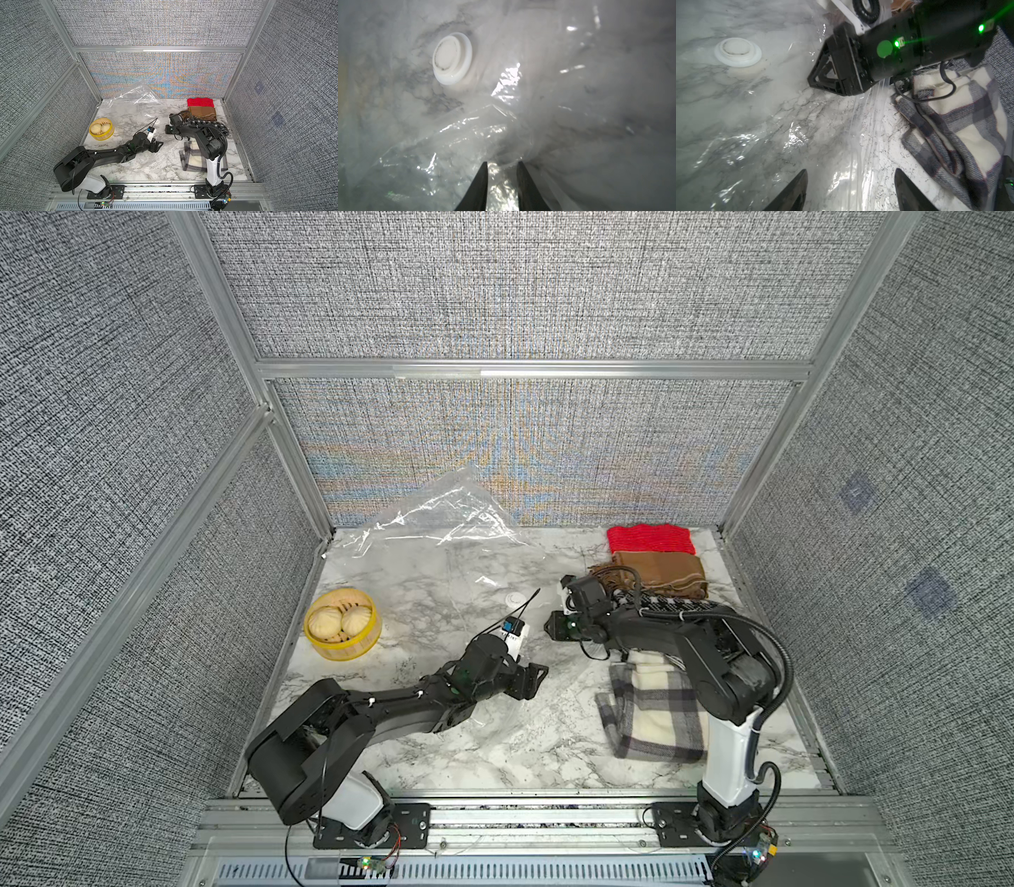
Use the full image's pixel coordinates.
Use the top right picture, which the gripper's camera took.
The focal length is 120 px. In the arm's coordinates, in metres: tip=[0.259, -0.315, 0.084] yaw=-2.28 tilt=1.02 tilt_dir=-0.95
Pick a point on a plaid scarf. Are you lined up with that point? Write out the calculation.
Plaid scarf: pixel (961, 128)
Going straight down, the gripper lands at: (827, 175)
Error right in the picture ≈ 0.237 m
Error up in the picture ≈ 0.073 m
Picture right, in the arm's axes = (cos(yaw), sin(yaw)) = (cos(-2.28), sin(-2.28)) = (-0.651, -0.759)
Picture up, in the arm's axes = (-sin(yaw), cos(yaw)) = (0.759, -0.651)
Move = error right × picture right + error up × picture up = 0.237 × (-0.651, -0.759) + 0.073 × (0.759, -0.651) = (-0.099, -0.227) m
Target = tip + move = (0.259, -0.315) + (-0.099, -0.227) = (0.160, -0.542) m
Distance to move = √((-0.099)² + (-0.227)²) = 0.248 m
Lined up (within 0.02 m)? 0.248 ≥ 0.02, so no
